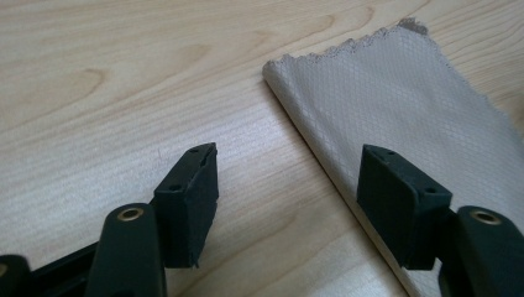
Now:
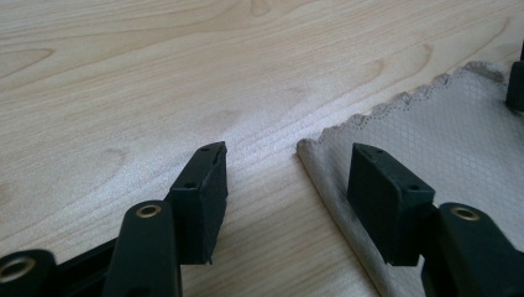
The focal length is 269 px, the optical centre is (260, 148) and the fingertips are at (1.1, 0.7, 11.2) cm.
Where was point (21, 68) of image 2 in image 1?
out of view
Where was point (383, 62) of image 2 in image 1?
[334, 17]
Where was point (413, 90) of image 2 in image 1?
[358, 39]
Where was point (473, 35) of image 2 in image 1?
[406, 3]
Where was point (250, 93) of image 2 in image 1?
[220, 32]
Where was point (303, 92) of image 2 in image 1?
[266, 34]
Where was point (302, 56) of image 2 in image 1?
[265, 7]
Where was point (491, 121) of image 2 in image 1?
[422, 66]
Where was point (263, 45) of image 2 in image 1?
out of view
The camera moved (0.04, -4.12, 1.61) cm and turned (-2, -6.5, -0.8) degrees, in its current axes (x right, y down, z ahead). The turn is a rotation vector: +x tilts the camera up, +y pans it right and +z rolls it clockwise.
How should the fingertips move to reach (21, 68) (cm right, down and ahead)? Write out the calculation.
Same point in image 1: out of view, so can't triangulate
Depth ~ 11.9 cm
Right of the camera = (x - centre x) * depth / focal length = (21 - 260) * 11.9 / 269 = -10.6 cm
Down from the camera = (y - centre y) * depth / focal length = (68 - 148) * 11.9 / 269 = -3.5 cm
Offset = (right, down, depth) - fingertips = (-10.6, -3.5, 11.9) - (1.1, 0.7, 11.2) = (-11.7, -4.2, 0.7) cm
Would closing now pinch that exact spot? no
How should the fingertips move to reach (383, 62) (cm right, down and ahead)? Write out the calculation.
Same point in image 1: (334, 17)
Lens distortion: small
Corrected for the turn = (334, 17) rotated by (2, 6.5, 0.8) degrees = (372, 1)
Shift in y = 1 - 62 = -61 px
Pixels from centre = 1 - 148 = -147 px
Depth = (focal length * move down - pixels from centre * move ahead) / shift = (269 * (-4.12) - (-147) * 1.61) / (-61) = (-1108.28 - (-236.67)) / (-61) = -871.61 / (-61) = 14.3 cm
Right of the camera = (x - centre x) * depth / focal length = (383 - 260) * 14.3 / 269 = 6.5 cm
Down from the camera = (y - centre y) * depth / focal length = (62 - 148) * 14.3 / 269 = -4.6 cm
Offset = (right, down, depth) - fingertips = (6.5, -4.6, 14.3) - (1.1, 0.7, 11.2) = (5.4, -5.3, 3.1) cm
Would closing now pinch that exact spot? no
